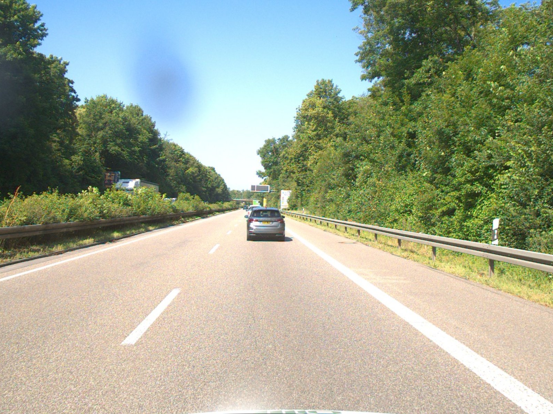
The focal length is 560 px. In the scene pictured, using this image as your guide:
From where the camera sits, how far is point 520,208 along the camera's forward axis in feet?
48.6

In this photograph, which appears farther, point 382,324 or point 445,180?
point 445,180

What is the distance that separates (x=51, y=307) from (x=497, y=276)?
8.88m

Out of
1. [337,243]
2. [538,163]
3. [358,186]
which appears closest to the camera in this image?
[538,163]

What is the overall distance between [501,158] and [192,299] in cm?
1161

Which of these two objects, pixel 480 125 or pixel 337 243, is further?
pixel 337 243

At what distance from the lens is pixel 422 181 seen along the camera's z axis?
85.2ft

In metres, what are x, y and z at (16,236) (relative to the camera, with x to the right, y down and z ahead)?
(-7.29, 0.80, 15.53)

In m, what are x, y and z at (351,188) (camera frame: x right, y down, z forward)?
(5.84, -1.40, 43.71)

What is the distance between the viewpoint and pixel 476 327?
23.6 feet

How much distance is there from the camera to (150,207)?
35.2 m

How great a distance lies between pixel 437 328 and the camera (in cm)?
709

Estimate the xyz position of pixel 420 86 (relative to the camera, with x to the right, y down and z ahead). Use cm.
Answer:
(1139, -908, 4428)

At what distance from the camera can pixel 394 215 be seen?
91.8ft

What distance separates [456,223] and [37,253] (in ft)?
44.9

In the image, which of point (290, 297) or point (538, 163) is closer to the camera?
point (290, 297)

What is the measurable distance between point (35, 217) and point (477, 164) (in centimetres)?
1416

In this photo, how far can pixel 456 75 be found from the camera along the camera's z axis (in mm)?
24160

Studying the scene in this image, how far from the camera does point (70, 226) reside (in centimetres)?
1991

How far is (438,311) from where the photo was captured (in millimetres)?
8336

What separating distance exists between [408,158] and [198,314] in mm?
30698

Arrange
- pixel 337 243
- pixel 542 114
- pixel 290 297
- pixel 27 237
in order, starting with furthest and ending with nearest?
pixel 337 243 → pixel 27 237 → pixel 542 114 → pixel 290 297

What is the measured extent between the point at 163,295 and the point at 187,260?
19.3ft
